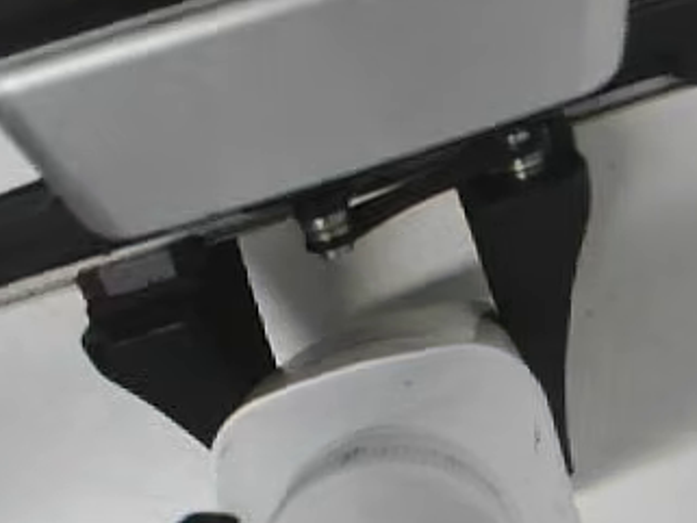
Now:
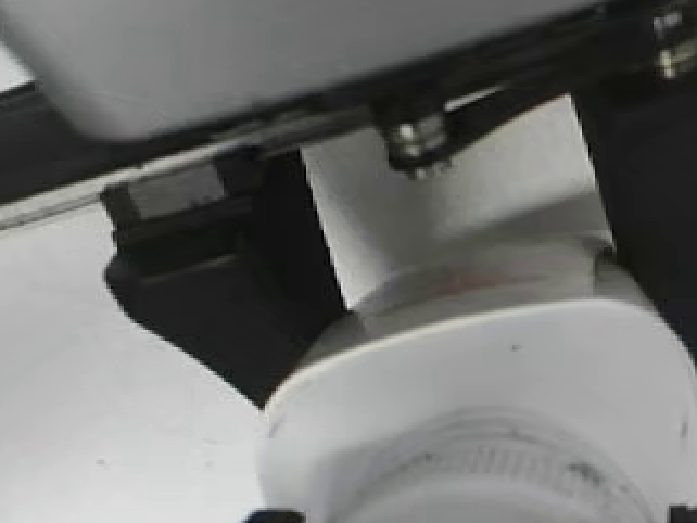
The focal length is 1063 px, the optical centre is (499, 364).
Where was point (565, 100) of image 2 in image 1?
[451, 198]
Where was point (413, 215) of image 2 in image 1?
[331, 294]
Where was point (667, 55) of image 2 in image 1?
[519, 162]
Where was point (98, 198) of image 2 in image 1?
[74, 280]
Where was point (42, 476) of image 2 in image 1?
out of view
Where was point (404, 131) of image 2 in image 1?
[318, 222]
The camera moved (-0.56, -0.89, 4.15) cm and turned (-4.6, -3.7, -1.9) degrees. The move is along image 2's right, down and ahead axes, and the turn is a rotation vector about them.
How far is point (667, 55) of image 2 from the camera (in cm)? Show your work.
Same point in image 1: (519, 162)
Lens distortion: small
Without the rotation = (519, 162) rotated by (4.6, 3.7, 1.9) degrees = (597, 73)
Shift in x = 597 - 667 = -70 px
Pixels from centre = 597 - 499 = 98 px
Depth = (focal length · move right - pixels from centre · move ahead) / shift = (1063 · (-0.56) - 98 · 4.15) / (-70) = (-595.28 - 406.7) / (-70) = -1001.98 / (-70) = 14.3 cm
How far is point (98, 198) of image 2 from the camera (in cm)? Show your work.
Same point in image 1: (74, 280)
Lens distortion: small
Without the rotation = (74, 280) rotated by (4.6, 3.7, 1.9) degrees = (152, 184)
Shift in x = 152 - 98 = 54 px
Pixels from centre = 152 - 499 = -347 px
Depth = (focal length · move right - pixels from centre · move ahead) / shift = (1063 · (-0.56) - (-347) · 4.15) / 54 = (-595.28 - (-1440.05)) / 54 = 844.77 / 54 = 15.6 cm
